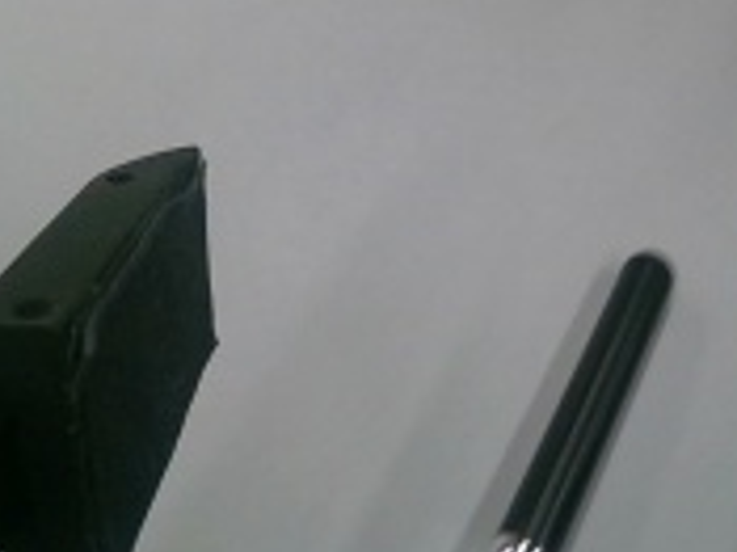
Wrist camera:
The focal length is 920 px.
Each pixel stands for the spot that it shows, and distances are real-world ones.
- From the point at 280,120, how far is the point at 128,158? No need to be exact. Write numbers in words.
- Thirty-eight millimetres.
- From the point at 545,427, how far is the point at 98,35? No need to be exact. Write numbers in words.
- One hundred fifty-three millimetres.
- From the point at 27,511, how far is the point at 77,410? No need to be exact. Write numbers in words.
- Eleven millimetres.
